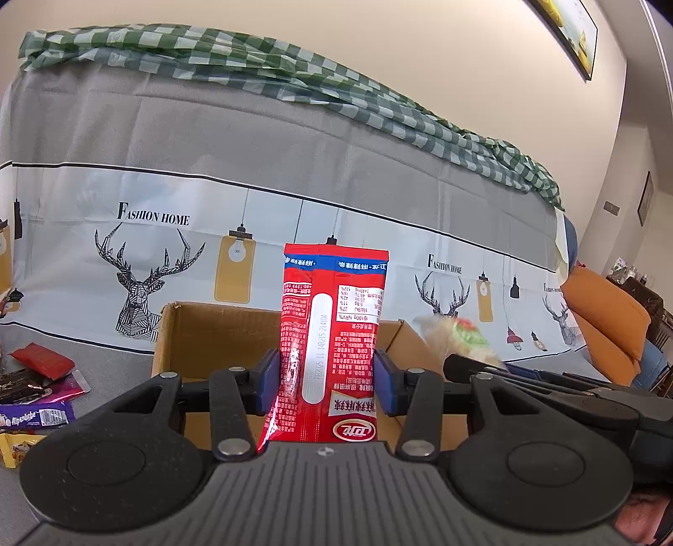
Q: Determine whether the surface at (340,196) or the open brown cardboard box seen at (210,331) is closer to the camera. It may not be in the frame, in which case answer "absent".
A: the open brown cardboard box seen at (210,331)
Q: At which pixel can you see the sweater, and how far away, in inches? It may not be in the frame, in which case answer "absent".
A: absent
Q: Need depth of the deer-print sheet seen at (378,168) from the camera. Roughly is fine. It may not be in the frame, in which case answer "absent".
A: 23 inches
